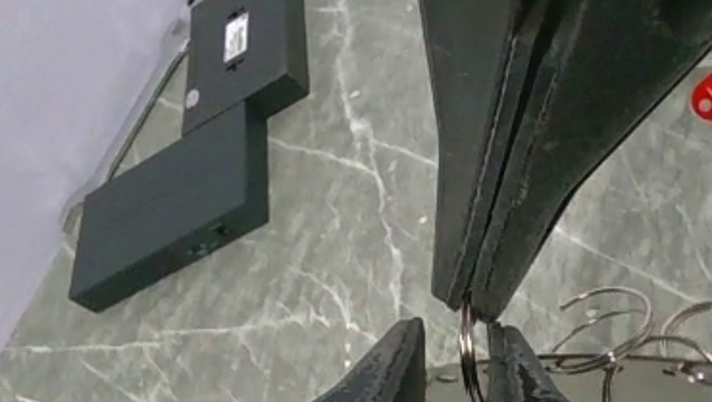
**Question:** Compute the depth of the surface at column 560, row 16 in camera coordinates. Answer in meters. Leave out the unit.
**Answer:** 0.097

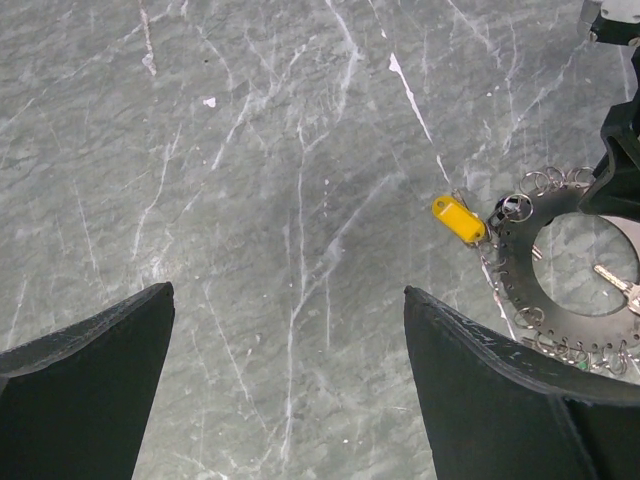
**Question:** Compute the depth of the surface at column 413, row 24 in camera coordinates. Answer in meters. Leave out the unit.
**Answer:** 0.426

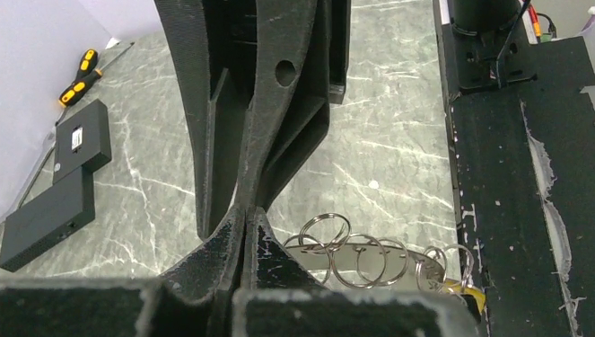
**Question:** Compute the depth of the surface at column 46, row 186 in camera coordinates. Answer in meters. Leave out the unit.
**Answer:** 0.640

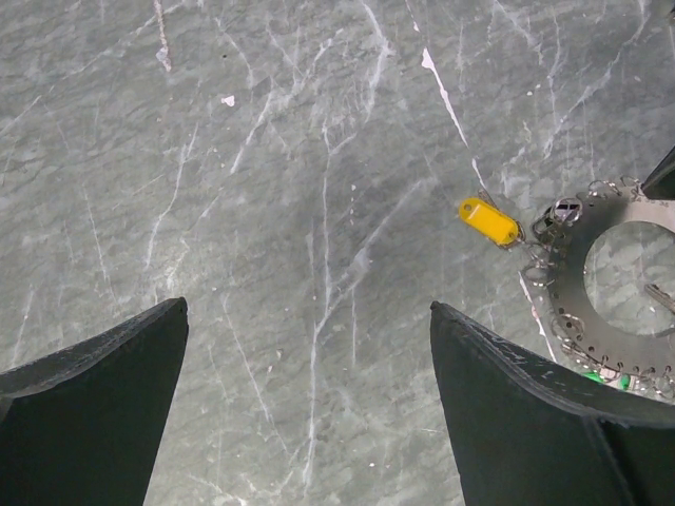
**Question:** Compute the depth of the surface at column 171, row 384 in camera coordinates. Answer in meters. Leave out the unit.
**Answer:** 0.131

